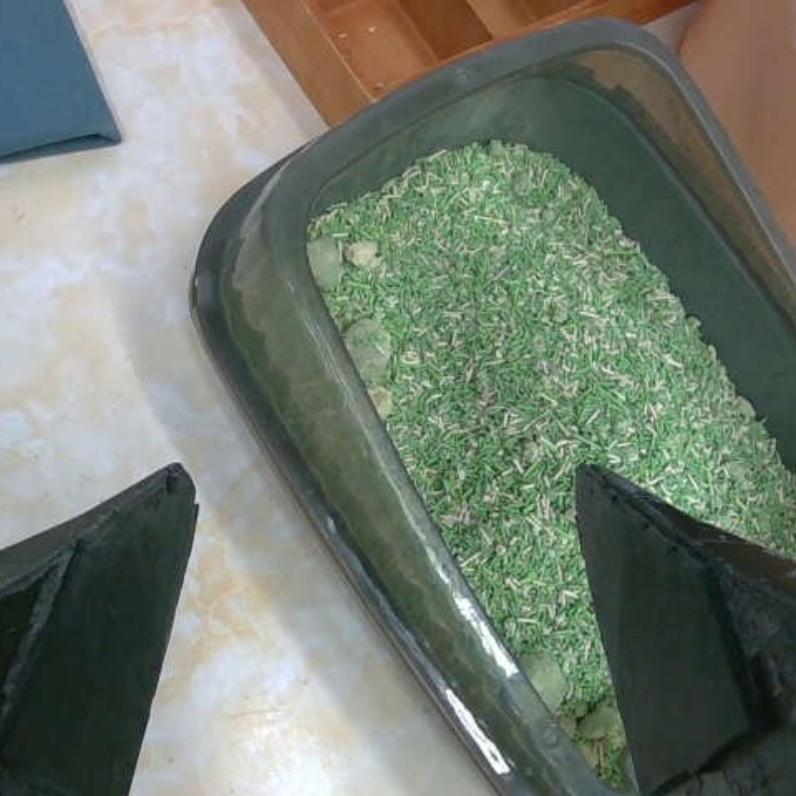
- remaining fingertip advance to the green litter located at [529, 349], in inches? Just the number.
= 5.6
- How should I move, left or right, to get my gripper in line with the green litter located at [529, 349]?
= right
